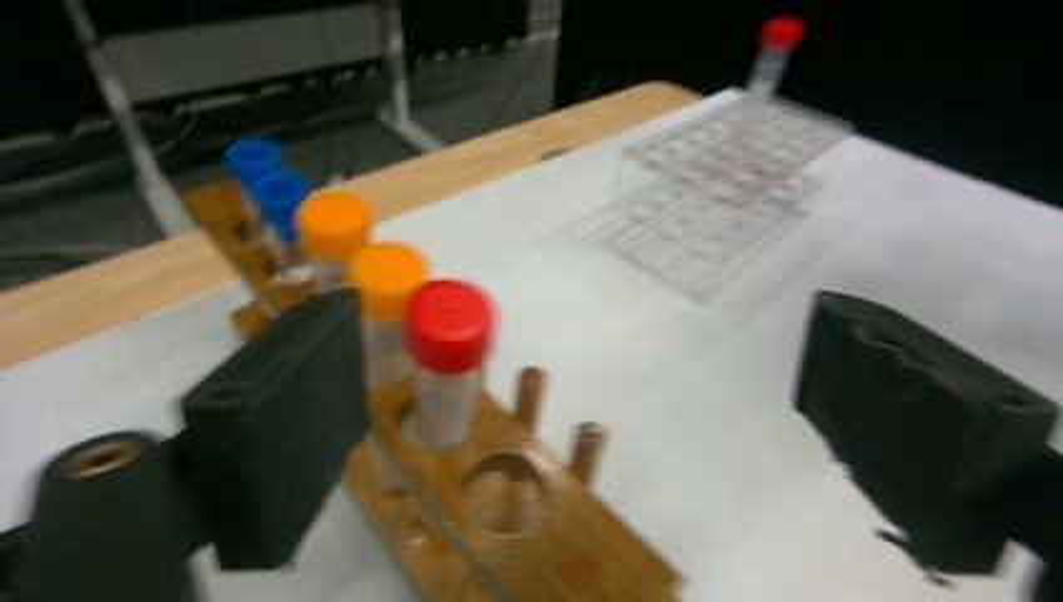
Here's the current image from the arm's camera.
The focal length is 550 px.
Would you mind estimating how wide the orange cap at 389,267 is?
Around 1.9 centimetres.
